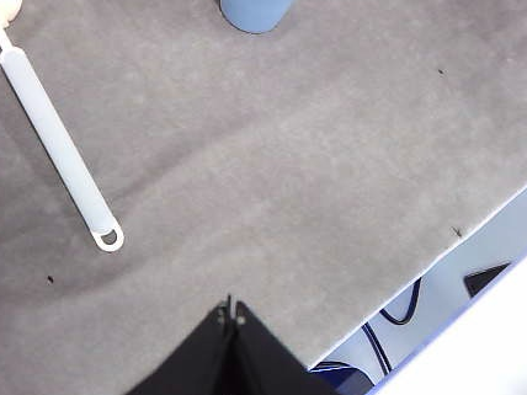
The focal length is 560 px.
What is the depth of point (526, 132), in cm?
51.7
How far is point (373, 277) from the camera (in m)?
0.426
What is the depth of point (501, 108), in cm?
52.2
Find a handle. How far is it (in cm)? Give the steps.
Location: (33, 99)
Edge pixels: (6, 47), (116, 249)
Size in the image = sqrt((116 - 6)**2 + (249 - 47)**2) = 230 px
True size ~ 16.8 cm
Distance from the camera = focal length * true size / size in the image = 560 * 16.8 / 230 = 40.9 cm
